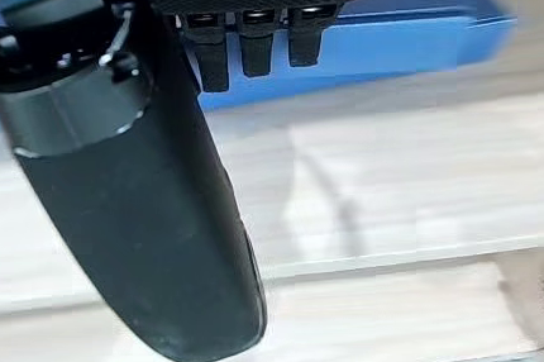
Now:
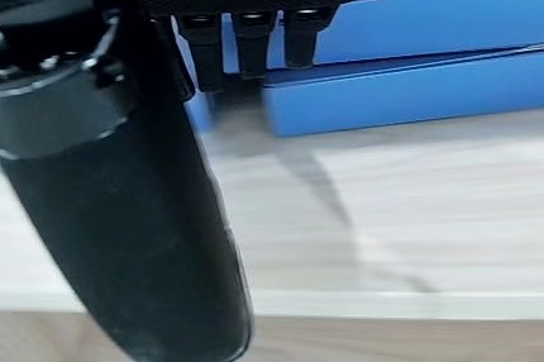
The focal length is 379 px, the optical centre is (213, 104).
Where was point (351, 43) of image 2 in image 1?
hidden
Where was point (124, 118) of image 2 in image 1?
on the gripper
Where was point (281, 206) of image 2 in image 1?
hidden
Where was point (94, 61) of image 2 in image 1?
moved
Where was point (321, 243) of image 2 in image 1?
hidden
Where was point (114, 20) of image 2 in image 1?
on the gripper
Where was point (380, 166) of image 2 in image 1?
hidden
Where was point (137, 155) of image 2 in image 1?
on the gripper
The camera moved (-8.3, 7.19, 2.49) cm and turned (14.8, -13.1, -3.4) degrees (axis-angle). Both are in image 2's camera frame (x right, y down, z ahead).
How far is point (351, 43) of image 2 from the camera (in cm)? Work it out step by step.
Match in image 1: hidden, so can't triangulate
Estimated depth ≈ 21.1 cm
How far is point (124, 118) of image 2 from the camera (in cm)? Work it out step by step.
Match in image 1: it moves with the camera, so can't triangulate
Estimated depth ≈ 6.2 cm
